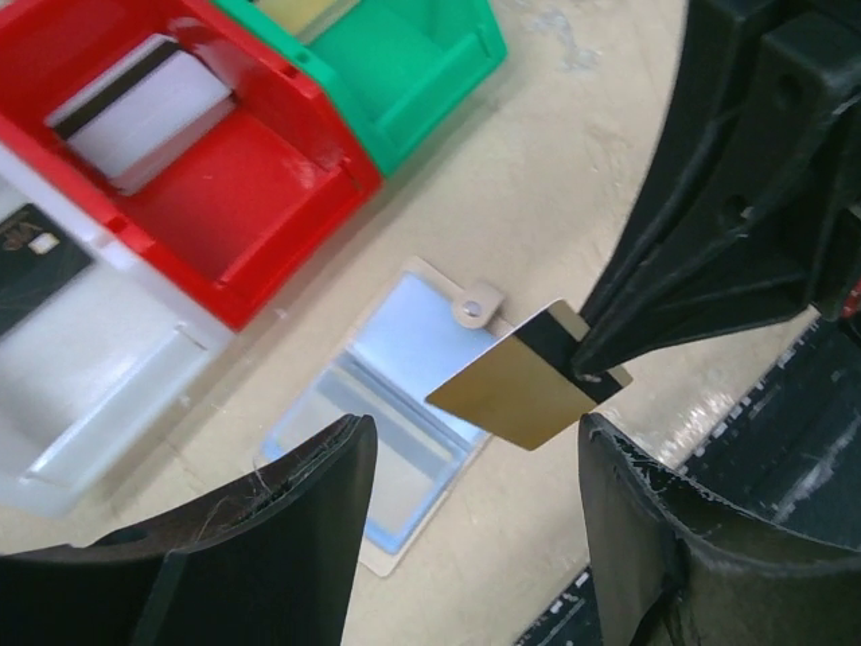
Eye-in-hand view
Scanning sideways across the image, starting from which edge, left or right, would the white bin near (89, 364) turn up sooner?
left
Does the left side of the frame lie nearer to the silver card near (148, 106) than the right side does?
yes
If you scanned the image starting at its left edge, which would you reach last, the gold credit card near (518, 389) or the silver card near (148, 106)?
the gold credit card
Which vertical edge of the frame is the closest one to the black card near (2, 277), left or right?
left
